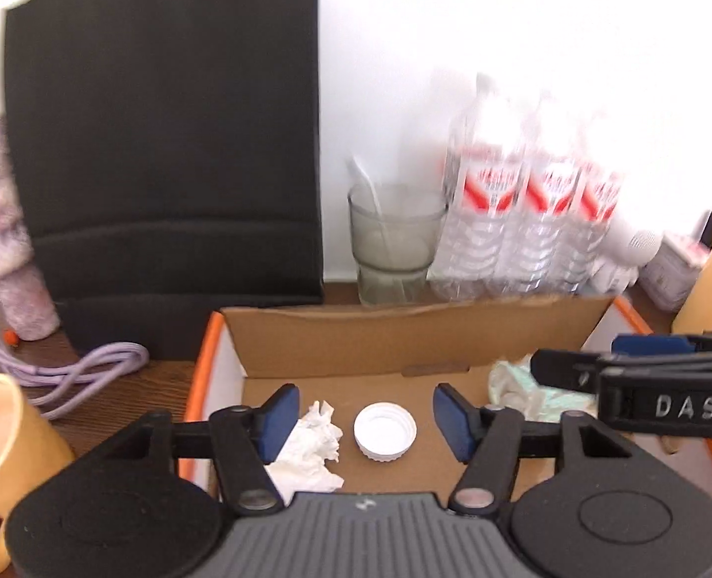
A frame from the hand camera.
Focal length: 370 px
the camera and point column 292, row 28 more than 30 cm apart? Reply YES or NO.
NO.

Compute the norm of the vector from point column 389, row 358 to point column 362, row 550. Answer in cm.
24.2 cm.

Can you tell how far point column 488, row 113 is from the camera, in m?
0.270 m.

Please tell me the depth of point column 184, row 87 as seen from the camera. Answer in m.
0.180 m.

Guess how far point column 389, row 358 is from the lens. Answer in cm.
28.6 cm.

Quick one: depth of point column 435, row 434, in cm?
24.9 cm.

